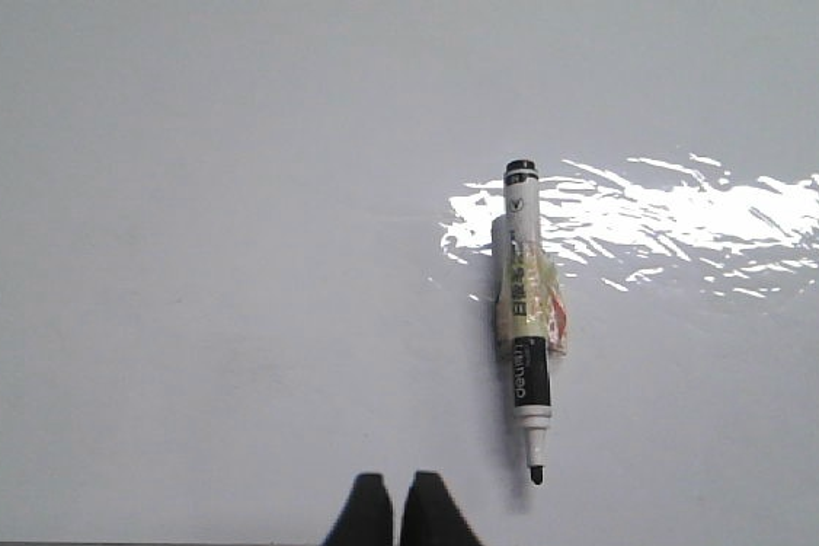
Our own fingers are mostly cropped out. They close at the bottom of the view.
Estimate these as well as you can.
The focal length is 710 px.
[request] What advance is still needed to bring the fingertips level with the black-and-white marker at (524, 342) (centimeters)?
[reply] Roughly 16.4 cm
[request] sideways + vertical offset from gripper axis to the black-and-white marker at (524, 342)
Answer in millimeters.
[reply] 53 mm right and 36 mm down
